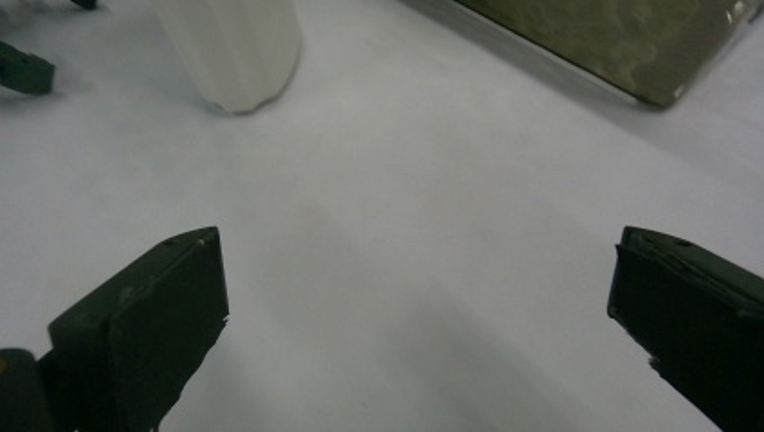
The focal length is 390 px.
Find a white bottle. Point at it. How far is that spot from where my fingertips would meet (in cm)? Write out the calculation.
Where the fingertips would meet: at (412, 245), depth ≈ 11.2 cm
White bottle: at (235, 36), depth ≈ 16.8 cm
Ahead = object depth - fingertip depth = 16.8 - 11.2 = 5.6 cm
Right of the fingertips ≈ -7.2 cm
Down from the fingertips ≈ -8.6 cm
Distance = √(ahead² + right² + down²) = √(5.6² + (-7.2)² + (-8.6)²) = 12.5 cm
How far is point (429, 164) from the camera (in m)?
0.181
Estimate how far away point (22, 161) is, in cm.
19.5
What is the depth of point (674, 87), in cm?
17.6
